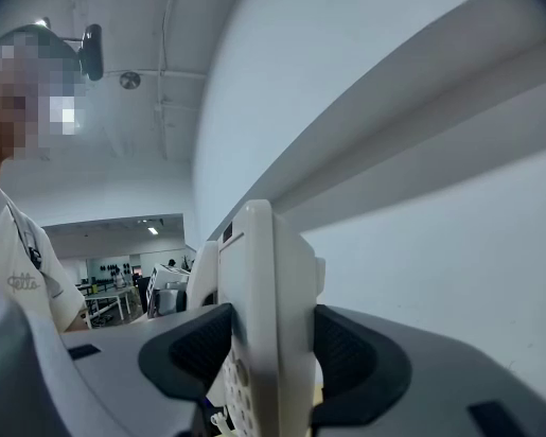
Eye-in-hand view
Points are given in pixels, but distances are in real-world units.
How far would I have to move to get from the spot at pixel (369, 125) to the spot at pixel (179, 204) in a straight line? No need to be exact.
296 centimeters

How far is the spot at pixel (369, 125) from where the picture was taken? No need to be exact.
28 centimeters

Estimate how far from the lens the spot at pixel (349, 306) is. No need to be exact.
38 centimeters

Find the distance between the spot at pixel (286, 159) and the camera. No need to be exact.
36 centimeters

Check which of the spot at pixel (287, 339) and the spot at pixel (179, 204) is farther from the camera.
the spot at pixel (179, 204)

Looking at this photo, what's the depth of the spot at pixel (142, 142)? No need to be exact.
219 centimeters

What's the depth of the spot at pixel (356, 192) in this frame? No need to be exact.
37 centimeters

